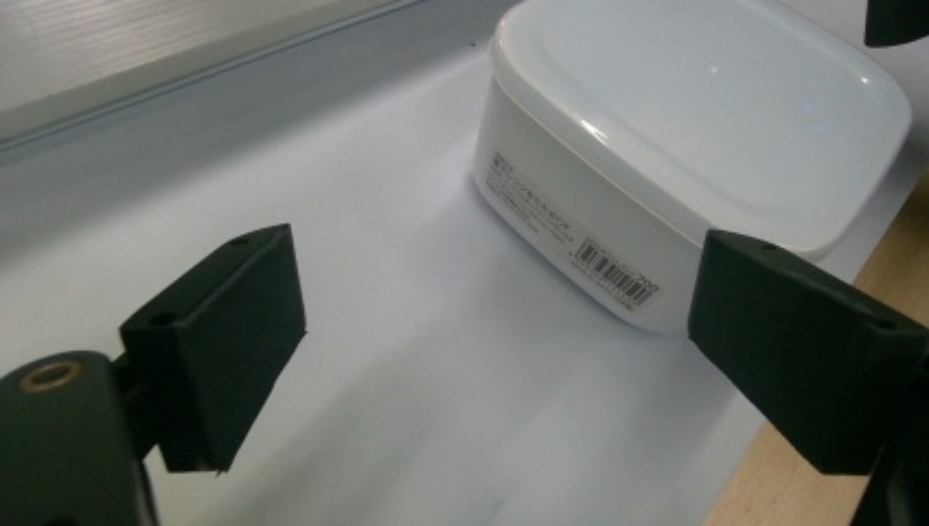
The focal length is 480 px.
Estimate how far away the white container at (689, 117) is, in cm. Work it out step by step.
Actual span ≈ 11.1 cm
Opposite edges: (499, 24), (831, 245)
Span in pixels = sqrt((831 - 499)^2 + (245 - 24)^2) = 399 px
Depth = focal length * actual span / span in pixels = 480 * 11.1 / 399 = 13.4 cm
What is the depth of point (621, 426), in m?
0.150
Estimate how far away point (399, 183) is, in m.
0.185
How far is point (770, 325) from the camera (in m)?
0.079
